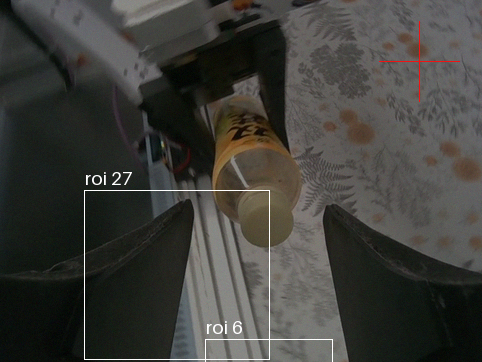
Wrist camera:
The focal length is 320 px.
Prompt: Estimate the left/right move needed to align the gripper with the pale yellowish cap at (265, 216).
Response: 0.4 cm to the right

